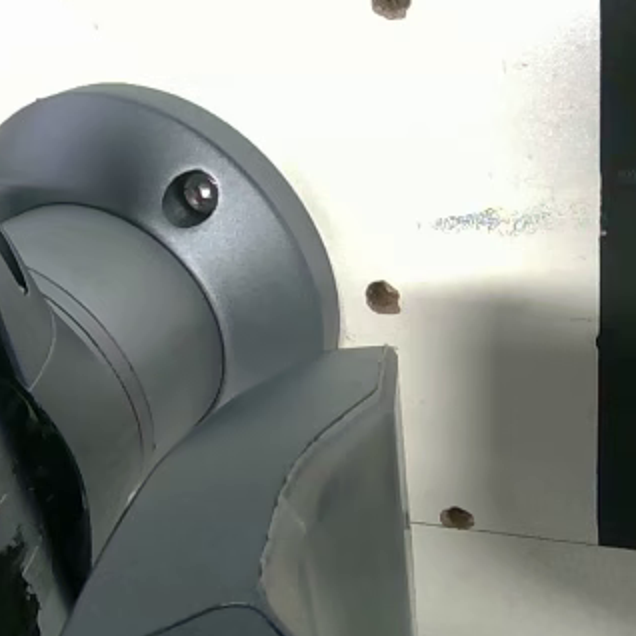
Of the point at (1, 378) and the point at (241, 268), the point at (1, 378) is higher.
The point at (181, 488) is 10.9 centimetres above the table.
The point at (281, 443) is 9.9 centimetres above the table.
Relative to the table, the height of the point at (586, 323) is 0.0 centimetres.
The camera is 16.8 centimetres above the table.
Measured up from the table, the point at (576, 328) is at 0.0 centimetres.
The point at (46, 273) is 5.0 centimetres above the table.
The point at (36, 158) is 2.1 centimetres above the table.
